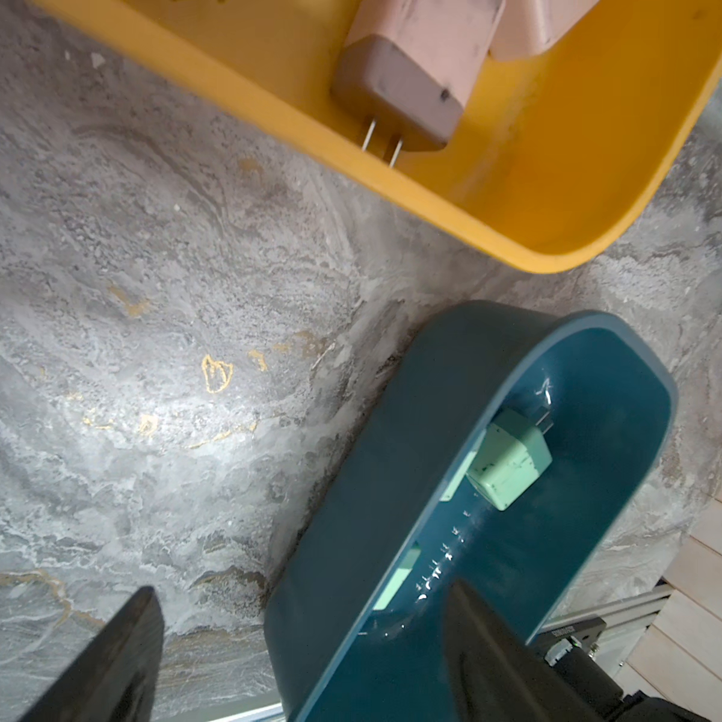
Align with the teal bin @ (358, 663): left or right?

Right, as far as I can tell.

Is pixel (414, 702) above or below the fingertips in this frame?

In the frame, pixel (414, 702) is below the fingertips.

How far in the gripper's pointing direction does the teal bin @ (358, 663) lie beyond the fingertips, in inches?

3.7 in.

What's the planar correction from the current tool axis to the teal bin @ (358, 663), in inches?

Shift 1.4 in right and 7.9 in down.

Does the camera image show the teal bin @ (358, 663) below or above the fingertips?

The teal bin @ (358, 663) appears below the fingertips in the camera image.

